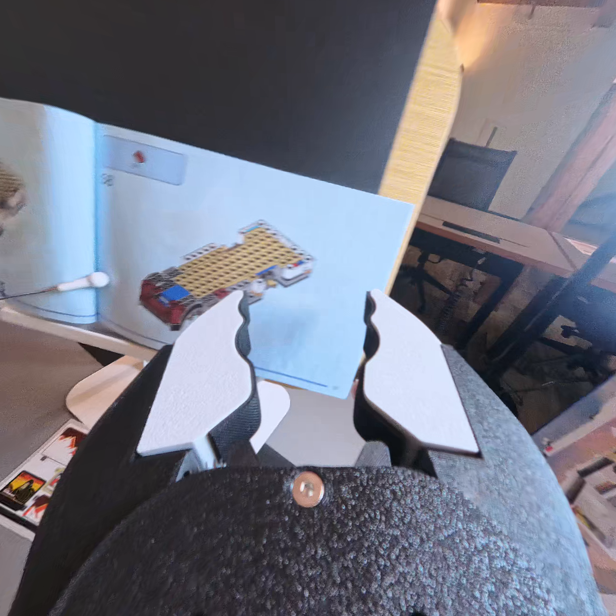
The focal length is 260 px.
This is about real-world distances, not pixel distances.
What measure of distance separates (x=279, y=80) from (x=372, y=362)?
13.6 centimetres

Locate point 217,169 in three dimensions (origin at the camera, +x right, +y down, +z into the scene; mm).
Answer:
(-49, -75, 140)

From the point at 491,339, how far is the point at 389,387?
2156 mm

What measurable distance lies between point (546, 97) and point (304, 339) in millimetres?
6966

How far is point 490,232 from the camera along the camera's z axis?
4.172 feet

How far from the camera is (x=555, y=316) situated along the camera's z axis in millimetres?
1011

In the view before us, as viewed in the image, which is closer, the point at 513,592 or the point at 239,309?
the point at 513,592

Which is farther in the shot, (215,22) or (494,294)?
(494,294)

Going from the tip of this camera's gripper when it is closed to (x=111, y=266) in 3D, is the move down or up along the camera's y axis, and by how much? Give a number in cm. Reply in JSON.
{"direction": "up", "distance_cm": 1.9}

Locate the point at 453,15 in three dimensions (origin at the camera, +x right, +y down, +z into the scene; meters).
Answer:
(2.101, -4.237, 3.740)

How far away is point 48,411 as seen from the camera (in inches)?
11.21

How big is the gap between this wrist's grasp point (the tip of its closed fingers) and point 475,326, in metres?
1.804

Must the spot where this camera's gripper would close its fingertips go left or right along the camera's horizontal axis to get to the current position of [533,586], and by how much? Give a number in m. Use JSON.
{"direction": "right", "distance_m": 0.034}

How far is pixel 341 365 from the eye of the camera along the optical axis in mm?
153

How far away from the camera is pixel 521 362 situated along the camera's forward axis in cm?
167.8

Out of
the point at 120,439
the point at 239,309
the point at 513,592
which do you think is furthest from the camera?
the point at 239,309

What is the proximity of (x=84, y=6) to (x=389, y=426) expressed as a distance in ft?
0.813

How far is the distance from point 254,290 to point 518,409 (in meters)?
1.732

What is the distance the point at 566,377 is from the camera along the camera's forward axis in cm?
158.7

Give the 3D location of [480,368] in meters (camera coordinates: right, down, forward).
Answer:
(1.036, 0.362, 1.556)

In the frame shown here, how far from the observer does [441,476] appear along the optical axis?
2.16 inches

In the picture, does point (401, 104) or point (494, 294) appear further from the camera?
point (494, 294)

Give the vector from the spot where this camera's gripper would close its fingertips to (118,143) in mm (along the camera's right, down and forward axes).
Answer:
(-109, -87, 5)

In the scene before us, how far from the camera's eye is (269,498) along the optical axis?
4.8 centimetres

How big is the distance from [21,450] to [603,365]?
7.495 ft

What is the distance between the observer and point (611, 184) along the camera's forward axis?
6.245 ft

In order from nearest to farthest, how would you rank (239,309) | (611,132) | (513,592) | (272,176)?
(513,592) < (239,309) < (272,176) < (611,132)
